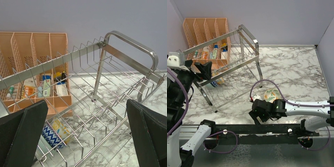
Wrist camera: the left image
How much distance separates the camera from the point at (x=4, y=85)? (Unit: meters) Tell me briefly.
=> Estimated at 0.32m.
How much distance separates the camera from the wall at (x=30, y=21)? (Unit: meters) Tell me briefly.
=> Estimated at 0.65m.
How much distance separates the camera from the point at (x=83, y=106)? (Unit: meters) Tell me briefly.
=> Estimated at 0.73m.
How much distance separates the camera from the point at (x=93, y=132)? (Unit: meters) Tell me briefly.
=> Estimated at 0.63m.
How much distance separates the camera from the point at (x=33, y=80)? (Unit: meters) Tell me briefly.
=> Estimated at 0.80m.
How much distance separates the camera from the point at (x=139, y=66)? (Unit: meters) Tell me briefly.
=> Estimated at 0.42m.
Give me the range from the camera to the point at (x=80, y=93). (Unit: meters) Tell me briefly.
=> 0.80m, roughly.
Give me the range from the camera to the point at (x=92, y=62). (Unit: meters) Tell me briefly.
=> 0.88m.
